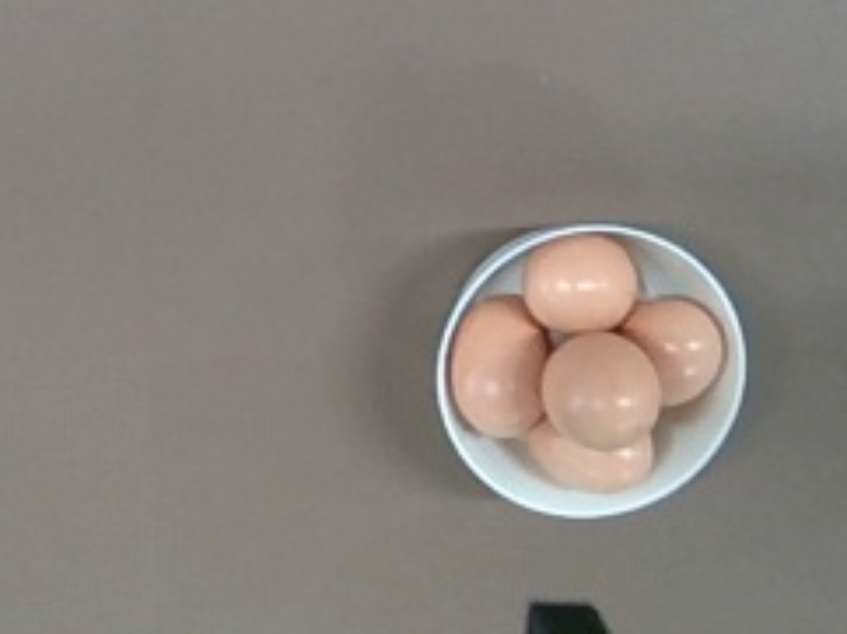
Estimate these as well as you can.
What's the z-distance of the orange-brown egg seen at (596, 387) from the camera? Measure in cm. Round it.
49 cm

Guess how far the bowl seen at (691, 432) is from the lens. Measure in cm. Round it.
53 cm

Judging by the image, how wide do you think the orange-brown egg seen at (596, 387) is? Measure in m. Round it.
0.04 m

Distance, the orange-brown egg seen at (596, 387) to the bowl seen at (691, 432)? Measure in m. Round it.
0.06 m

